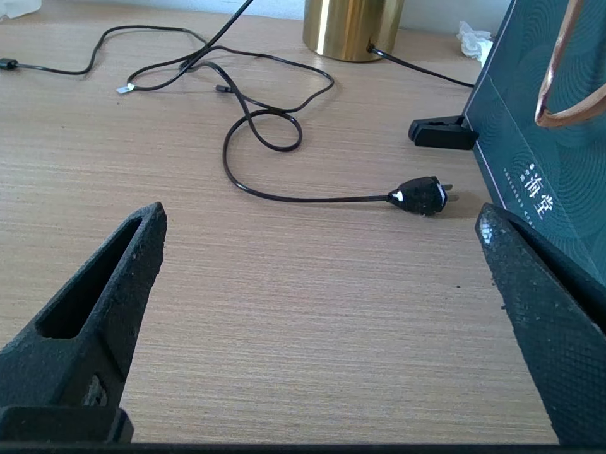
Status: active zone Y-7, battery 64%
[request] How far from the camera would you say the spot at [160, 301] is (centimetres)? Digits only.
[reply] 26.2
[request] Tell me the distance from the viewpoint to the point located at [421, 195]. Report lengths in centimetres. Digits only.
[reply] 32.4
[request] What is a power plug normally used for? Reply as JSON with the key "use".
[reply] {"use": "connecting a device to a power outlet"}
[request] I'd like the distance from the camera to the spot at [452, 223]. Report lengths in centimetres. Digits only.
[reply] 33.7
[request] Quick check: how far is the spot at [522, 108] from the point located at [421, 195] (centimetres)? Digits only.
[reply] 10.7
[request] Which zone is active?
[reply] The active zone is Y-7.
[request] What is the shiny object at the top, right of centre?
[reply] A gold-coloured cylinder
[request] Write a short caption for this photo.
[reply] Gripper over a desk with tangled black cables
